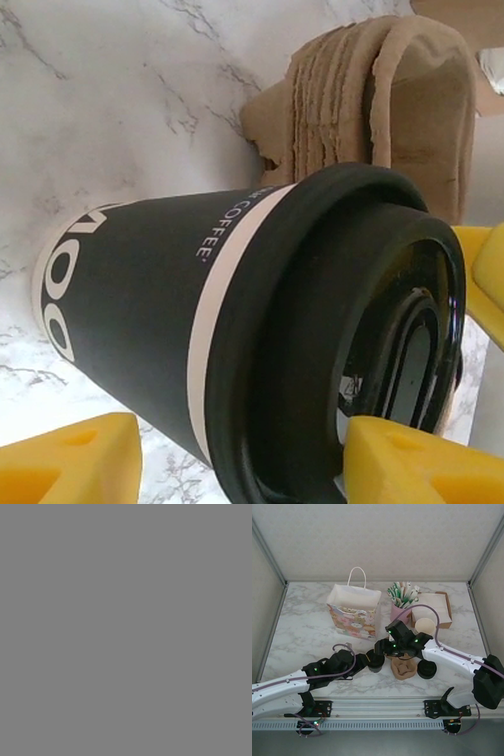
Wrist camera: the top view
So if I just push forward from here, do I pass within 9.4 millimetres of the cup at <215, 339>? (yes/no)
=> No.
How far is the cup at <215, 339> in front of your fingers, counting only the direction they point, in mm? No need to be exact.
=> 6
